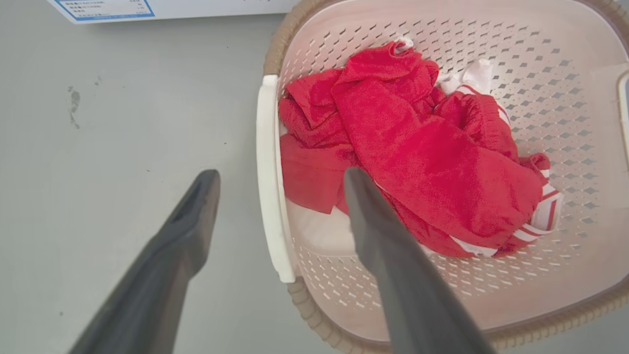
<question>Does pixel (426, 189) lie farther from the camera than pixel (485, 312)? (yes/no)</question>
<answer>Yes.</answer>
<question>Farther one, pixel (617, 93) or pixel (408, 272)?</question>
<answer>Pixel (617, 93).</answer>
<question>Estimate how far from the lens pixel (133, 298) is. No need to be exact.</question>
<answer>62 mm.</answer>
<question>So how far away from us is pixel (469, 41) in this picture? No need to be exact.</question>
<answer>302 mm.</answer>
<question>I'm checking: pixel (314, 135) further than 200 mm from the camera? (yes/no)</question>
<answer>Yes.</answer>
